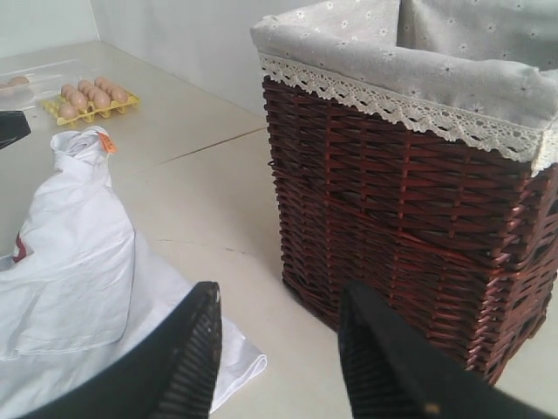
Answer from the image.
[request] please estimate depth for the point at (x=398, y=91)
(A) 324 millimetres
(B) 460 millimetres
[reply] (A)
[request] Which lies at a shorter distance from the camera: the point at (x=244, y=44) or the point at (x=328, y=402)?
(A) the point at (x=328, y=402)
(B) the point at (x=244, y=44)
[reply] (A)
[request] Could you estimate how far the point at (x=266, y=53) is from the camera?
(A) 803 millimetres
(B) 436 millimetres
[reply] (B)
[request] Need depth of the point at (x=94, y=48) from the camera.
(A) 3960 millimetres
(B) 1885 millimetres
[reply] (B)
